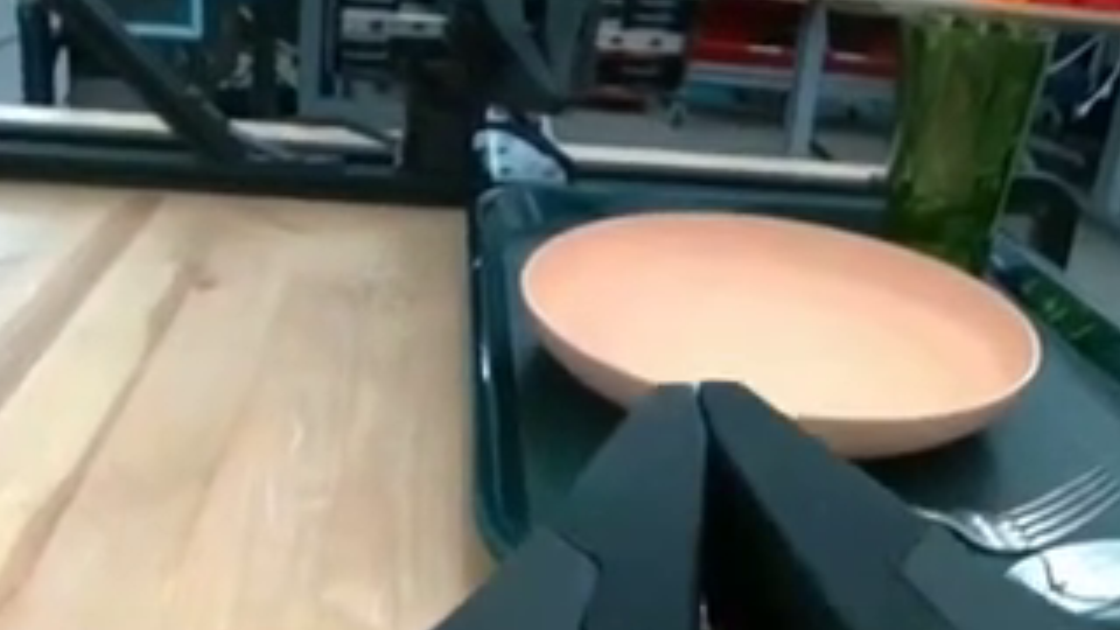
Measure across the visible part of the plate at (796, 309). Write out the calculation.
Physical span ≈ 23.1 cm
Edges: (527, 269), (1024, 386)
Span in the image = √((1024 − 527)² + (386 − 269)²) = 511 px
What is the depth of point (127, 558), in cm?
35.9
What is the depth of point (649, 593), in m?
0.07
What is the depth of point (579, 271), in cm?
57.4
